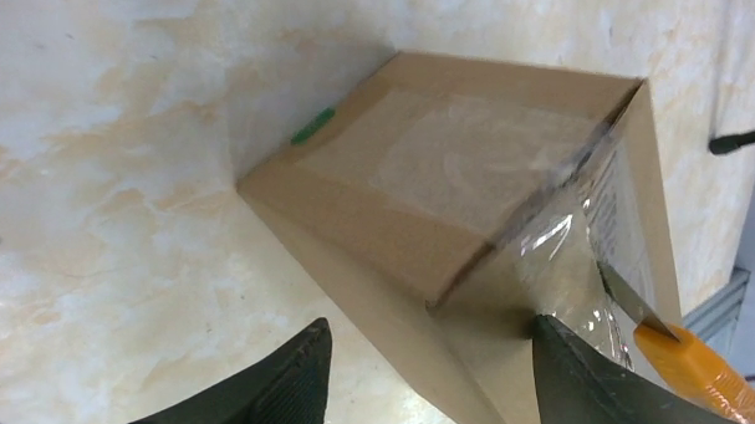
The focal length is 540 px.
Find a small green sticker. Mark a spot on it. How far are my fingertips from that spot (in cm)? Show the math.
Where the fingertips would meet: pixel (435, 328), depth ≈ 14.9 cm
Small green sticker: pixel (326, 115), depth ≈ 21.6 cm
Forward = object depth − fingertip depth = 21.6 − 14.9 = 6.7 cm
Right of the fingertips ≈ -4.4 cm
Down from the fingertips ≈ -7.7 cm
Distance = √(forward² + right² + down²) = √(6.7² + (-4.4)² + (-7.7)²) = 11.1 cm
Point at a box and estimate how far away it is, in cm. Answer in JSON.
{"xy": [454, 190], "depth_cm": 14.9}
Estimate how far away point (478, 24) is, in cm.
26.5
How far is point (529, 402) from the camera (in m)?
0.164
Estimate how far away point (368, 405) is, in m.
0.299
